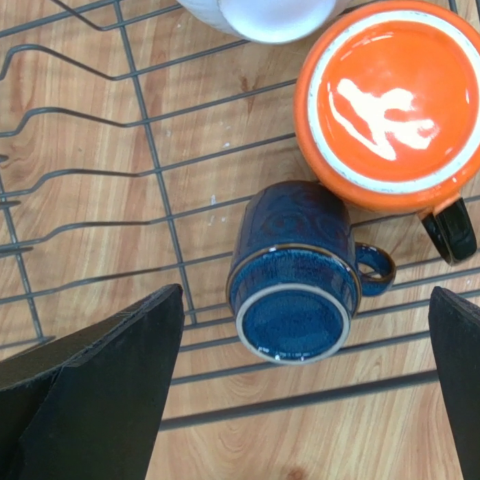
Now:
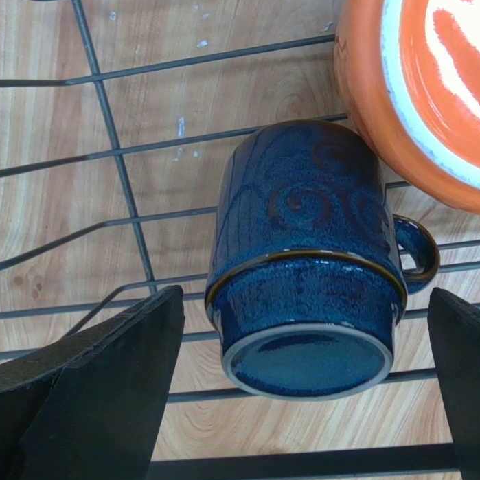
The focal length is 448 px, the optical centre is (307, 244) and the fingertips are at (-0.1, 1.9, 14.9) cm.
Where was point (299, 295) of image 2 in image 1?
[279, 270]
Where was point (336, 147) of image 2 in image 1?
[308, 193]
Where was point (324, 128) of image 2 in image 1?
[301, 183]
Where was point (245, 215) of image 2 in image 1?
[250, 234]
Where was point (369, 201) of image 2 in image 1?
[329, 221]
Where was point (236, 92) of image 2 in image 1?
[250, 174]
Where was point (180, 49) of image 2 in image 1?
[211, 150]
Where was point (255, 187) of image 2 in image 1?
[257, 219]
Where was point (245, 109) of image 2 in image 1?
[256, 185]
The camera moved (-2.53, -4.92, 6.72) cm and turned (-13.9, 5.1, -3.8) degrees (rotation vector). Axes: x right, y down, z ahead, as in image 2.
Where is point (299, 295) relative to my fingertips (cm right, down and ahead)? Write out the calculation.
Match in image 1: (279, 270)
Lens distortion: small
Corrected for the turn = (279, 270) rotated by (13.9, -5.1, 3.8) degrees = (240, 157)
Parallax in y = 157 - 295 = -138 px
Pixels from centre = 157 - 244 = -87 px
Depth = (focal length * move down - pixels from centre * move ahead) / parallax = (448 * (-4.92) - (-87) * 6.72) / (-138) = (-2204.16 - (-584.64)) / (-138) = -1619.52 / (-138) = 11.7 cm
Right of the camera = (x - centre x) * depth / focal length = (299 - 307) * 11.7 / 448 = -0.2 cm
Down from the camera = (y - centre y) * depth / focal length = (295 - 244) * 11.7 / 448 = 1.3 cm
From the fingertips = (right, down, depth) - fingertips = (-0.2, 1.3, 11.7) - (-0.1, 1.9, 14.9) = (-0.1, -0.6, -3.2) cm
Between the fingers? no
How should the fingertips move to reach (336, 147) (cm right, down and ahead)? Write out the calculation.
Match in image 1: (308, 193)
Lens distortion: small
Corrected for the turn = (308, 193) rotated by (13.9, -5.1, 3.8) degrees = (274, 76)
Parallax in y = 76 - 147 = -71 px
Pixels from centre = 76 - 244 = -168 px
Depth = (focal length * move down - pixels from centre * move ahead) / parallax = (448 * (-4.92) - (-168) * 6.72) / (-71) = (-2204.16 - (-1128.96)) / (-71) = -1075.2 / (-71) = 15.1 cm
Right of the camera = (x - centre x) * depth / focal length = (336 - 307) * 15.1 / 448 = 1.0 cm
Down from the camera = (y - centre y) * depth / focal length = (147 - 244) * 15.1 / 448 = -3.3 cm
From the fingertips = (right, down, depth) - fingertips = (1.0, -3.3, 15.1) - (-0.1, 1.9, 14.9) = (1.1, -5.2, 0.2) cm
Between the fingers? no
